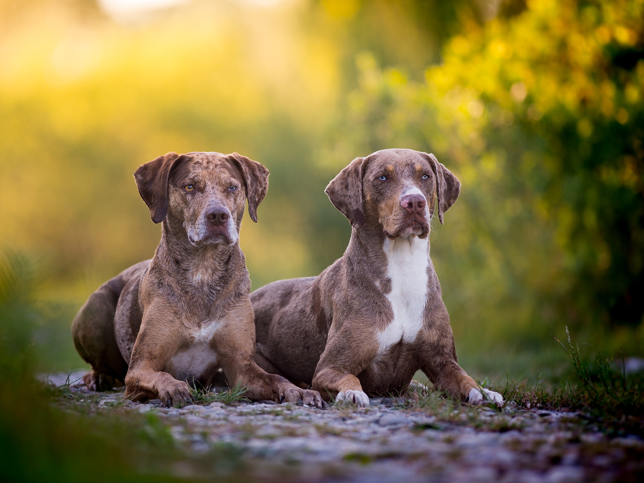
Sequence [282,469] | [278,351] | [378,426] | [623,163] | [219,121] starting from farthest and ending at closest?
[219,121], [623,163], [278,351], [378,426], [282,469]

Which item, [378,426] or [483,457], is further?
[378,426]

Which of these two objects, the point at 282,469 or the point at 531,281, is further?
the point at 531,281

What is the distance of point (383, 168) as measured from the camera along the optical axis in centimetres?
610

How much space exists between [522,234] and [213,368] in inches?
349

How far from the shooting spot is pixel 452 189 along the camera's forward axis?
21.4 feet

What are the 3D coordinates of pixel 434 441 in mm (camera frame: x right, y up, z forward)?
(649, -1152, 3984)

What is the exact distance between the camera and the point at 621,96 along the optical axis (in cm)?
1266

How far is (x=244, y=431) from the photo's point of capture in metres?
4.16

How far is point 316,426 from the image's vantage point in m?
4.41

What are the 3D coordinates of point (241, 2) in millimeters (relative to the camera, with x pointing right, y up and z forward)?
(-2820, 8379, 23913)

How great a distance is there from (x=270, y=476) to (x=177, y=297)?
3.25m

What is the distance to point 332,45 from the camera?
1949cm

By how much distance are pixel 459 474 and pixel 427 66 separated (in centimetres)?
1744

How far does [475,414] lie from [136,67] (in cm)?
2494

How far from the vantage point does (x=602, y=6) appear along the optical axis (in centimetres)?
1312

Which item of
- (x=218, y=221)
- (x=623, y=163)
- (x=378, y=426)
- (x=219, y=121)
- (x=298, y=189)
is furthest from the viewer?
(x=219, y=121)

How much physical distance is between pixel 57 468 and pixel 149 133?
25.0 m

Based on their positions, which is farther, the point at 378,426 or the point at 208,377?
the point at 208,377

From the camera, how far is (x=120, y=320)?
22.8 feet

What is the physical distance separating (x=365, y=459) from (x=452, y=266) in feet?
37.5

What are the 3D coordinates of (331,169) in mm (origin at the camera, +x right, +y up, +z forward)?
(236, 1733, 16582)

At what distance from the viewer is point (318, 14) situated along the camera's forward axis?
64.6ft
